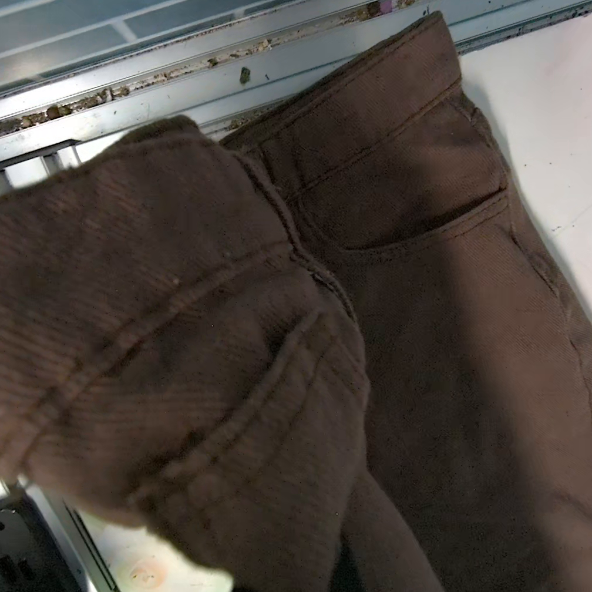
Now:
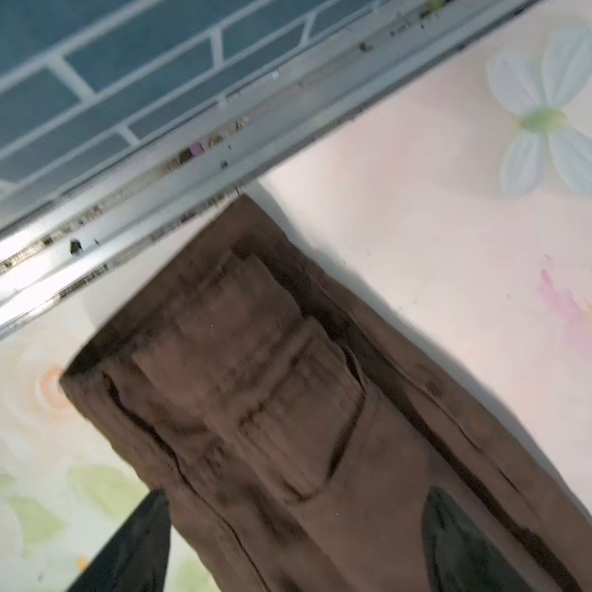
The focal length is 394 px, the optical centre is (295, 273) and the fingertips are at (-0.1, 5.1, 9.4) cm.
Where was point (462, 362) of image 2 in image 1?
[587, 295]
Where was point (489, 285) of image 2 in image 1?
out of view
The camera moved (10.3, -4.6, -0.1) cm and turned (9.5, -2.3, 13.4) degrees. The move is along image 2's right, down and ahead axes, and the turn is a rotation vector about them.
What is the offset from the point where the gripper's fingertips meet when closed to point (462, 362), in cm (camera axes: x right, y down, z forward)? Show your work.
In image 1: (587, 295)
Lens distortion: small
With the camera's turn undone = (587, 295) rotated by (-9.5, 2.3, -13.4) degrees = (620, 289)
Shift in x = 620 − 462 = 158 px
Pixels from centre = 620 − 295 = 325 px
Depth = (focal length × move right − pixels from centre × move ahead) ÷ shift = (394 × 10.3 − 325 × (-0.1)) ÷ 158 = (4058.2 − (-32.5)) ÷ 158 = 4090.7 ÷ 158 = 25.9 cm
Right of the camera ≈ 11.0 cm
Down from the camera ≈ 5.5 cm
From the fingertips = (right, down, depth) − fingertips = (11.0, 5.5, 25.9) − (-0.1, 5.1, 9.4) = (11.1, 0.4, 16.5) cm
If I closed now, would that point be between the fingertips? no
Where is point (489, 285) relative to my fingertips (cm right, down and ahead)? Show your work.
In image 1: out of view, so can't triangulate
Depth by eye ≈ 25.7 cm
Right of the camera = (x − centre x) × depth ÷ focal length = (489 − 295) × 25.7 ÷ 394 = 12.7 cm
Down from the camera = (y − centre y) × depth ÷ focal length = (285 − 273) × 25.7 ÷ 394 = 0.8 cm
From the fingertips = (right, down, depth) − fingertips = (12.7, 0.8, 25.7) − (-0.1, 5.1, 9.4) = (12.8, -4.3, 16.3) cm
If I closed now, would that point be between the fingertips? no
